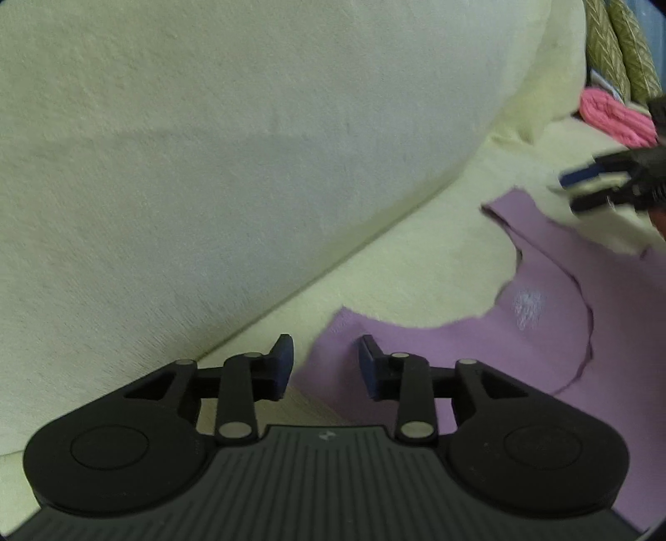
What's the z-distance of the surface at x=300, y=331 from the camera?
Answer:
0.186 m
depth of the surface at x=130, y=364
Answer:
0.136 m
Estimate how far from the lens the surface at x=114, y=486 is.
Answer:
0.037 m
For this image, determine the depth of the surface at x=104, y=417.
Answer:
0.055 m
